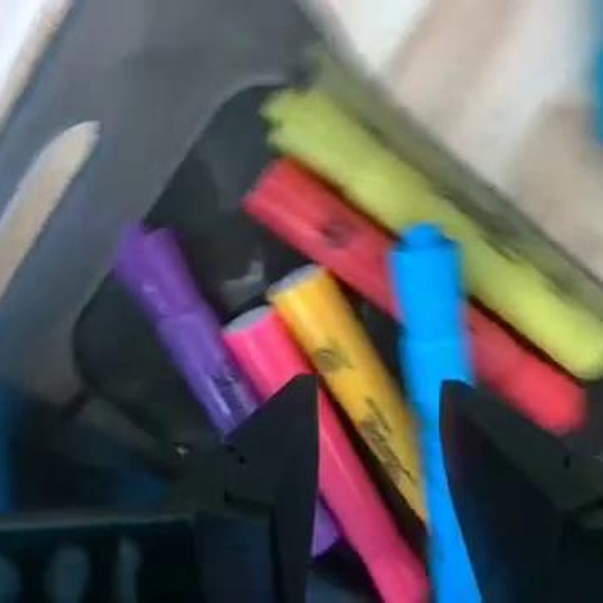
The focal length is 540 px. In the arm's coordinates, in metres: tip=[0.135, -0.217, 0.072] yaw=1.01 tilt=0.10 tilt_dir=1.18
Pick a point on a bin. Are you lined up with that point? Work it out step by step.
Bin: at (15, 252)
Spot straight below the gripper: (355, 316)
Error right in the picture ≈ -0.102 m
Error up in the picture ≈ 0.016 m
Picture right, in the arm's axes = (cos(yaw), sin(yaw)) = (cos(1.01), sin(1.01)) = (0.532, 0.847)
Picture up, in the arm's axes = (-sin(yaw), cos(yaw)) = (-0.847, 0.532)
Move = error right · picture right + error up · picture up = -0.102 · (0.532, 0.847) + 0.016 · (-0.847, 0.532) = (-0.068, -0.078) m
New position = tip + move = (0.135, -0.217) + (-0.068, -0.078) = (0.067, -0.295) m
Length of the move = √((-0.068)² + (-0.078)²) = 0.103 m
Lined up (within 0.02 m)? 0.103 ≥ 0.02, so no
